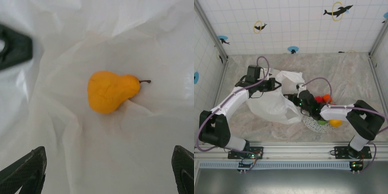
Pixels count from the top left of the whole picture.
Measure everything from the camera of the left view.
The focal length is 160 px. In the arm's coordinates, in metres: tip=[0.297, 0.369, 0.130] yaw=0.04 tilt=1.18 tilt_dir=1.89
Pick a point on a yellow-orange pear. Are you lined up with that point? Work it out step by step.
Yellow-orange pear: at (111, 91)
Where the gripper would land, going straight down: (169, 182)
Gap right in the picture ~ -0.045 m
Gap up in the picture ~ 0.121 m
Picture right, in the arm's axes = (cos(yaw), sin(yaw)) = (cos(0.04), sin(0.04)) = (0.999, 0.040)
Picture up, in the arm's axes = (-sin(yaw), cos(yaw)) = (-0.040, 0.999)
Move = gap right * picture right + gap up * picture up = -0.045 * (0.999, 0.040) + 0.121 * (-0.040, 0.999) = (-0.050, 0.119) m
New position = tip + move = (0.297, 0.369) + (-0.050, 0.119) = (0.247, 0.488) m
Distance to move = sqrt((-0.050)**2 + 0.119**2) = 0.129 m
Lined up (within 0.02 m)? 0.129 >= 0.02, so no
